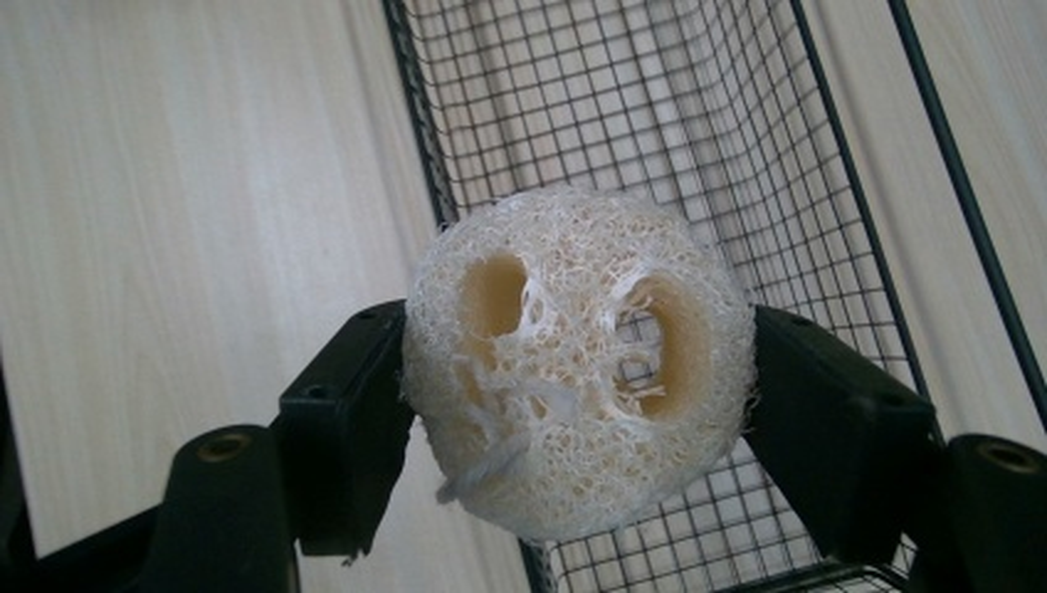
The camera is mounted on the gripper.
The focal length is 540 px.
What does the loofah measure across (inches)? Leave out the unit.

2.2

